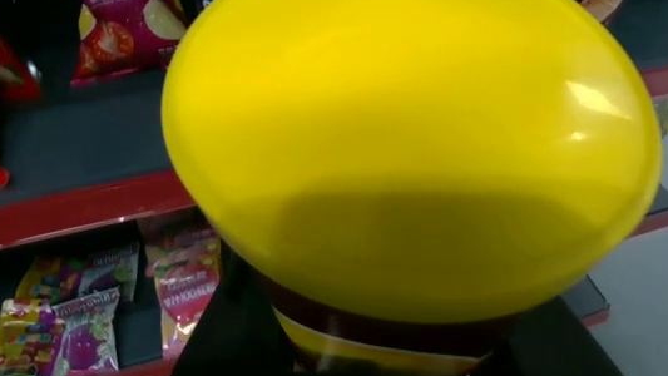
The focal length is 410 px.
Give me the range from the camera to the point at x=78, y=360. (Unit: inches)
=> 25.5
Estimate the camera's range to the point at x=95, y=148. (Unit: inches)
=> 16.2
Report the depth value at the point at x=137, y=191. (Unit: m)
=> 0.385
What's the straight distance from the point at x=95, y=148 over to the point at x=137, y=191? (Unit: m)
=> 0.073
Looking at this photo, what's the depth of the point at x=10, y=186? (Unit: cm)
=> 37.8
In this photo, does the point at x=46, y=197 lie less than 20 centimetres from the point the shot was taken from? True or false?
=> false
